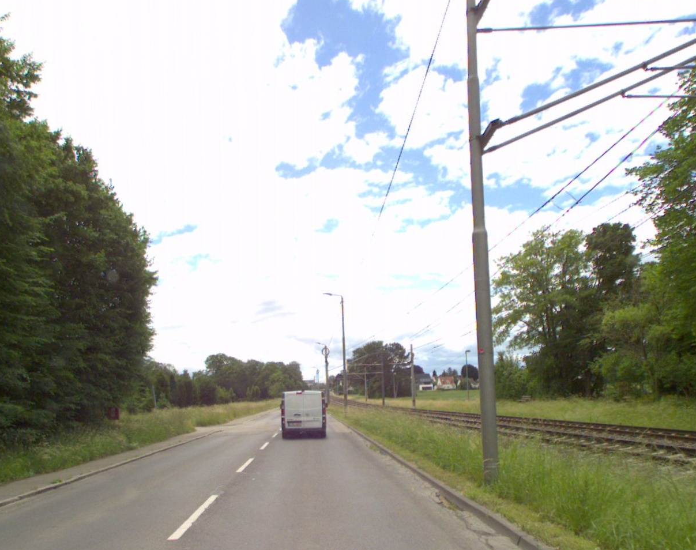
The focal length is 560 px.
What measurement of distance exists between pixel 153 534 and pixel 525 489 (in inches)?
190

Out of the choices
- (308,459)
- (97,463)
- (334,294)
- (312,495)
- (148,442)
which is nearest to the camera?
(312,495)

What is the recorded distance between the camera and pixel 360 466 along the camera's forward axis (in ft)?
40.2

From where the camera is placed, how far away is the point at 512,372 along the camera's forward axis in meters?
61.0

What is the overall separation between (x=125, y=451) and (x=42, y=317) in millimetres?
5404

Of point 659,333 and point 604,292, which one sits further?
point 604,292

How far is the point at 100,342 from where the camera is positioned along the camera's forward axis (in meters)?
22.1

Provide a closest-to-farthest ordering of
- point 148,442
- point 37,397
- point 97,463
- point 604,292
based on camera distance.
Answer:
point 97,463
point 37,397
point 148,442
point 604,292

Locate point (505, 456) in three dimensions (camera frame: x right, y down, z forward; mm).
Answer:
(2350, 2686, 8214)

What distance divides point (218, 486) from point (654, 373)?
109 ft

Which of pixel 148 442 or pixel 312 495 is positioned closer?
pixel 312 495

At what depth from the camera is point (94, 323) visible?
22459 mm

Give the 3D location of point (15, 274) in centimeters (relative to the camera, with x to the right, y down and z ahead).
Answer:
(-948, -2, 1557)

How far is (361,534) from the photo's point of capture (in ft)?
19.5

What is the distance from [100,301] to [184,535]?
2010 centimetres

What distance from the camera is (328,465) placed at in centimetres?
1257

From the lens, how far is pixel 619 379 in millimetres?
37887

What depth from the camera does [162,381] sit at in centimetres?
5608

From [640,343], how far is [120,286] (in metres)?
35.2

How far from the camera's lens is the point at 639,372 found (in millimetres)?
35931

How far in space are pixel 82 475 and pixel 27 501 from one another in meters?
2.93

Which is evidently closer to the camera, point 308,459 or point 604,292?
point 308,459

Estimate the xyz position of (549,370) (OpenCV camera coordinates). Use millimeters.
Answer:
(18103, 8753, 51593)
